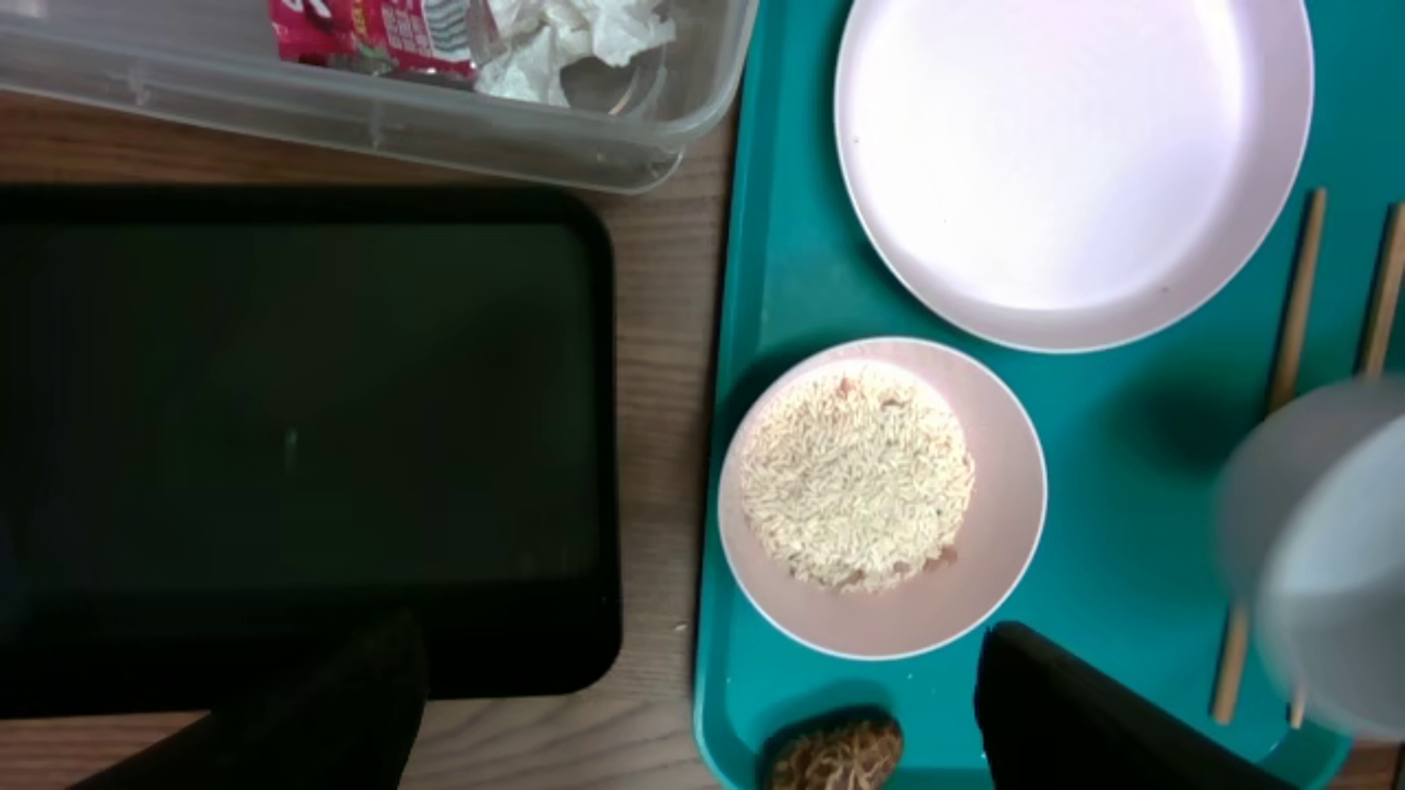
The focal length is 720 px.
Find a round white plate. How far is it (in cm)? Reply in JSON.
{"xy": [1076, 130], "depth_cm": 28.3}
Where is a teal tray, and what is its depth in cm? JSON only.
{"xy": [1144, 409], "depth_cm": 30.7}
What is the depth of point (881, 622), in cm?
28.2
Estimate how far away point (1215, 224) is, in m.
0.286
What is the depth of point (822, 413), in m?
0.286
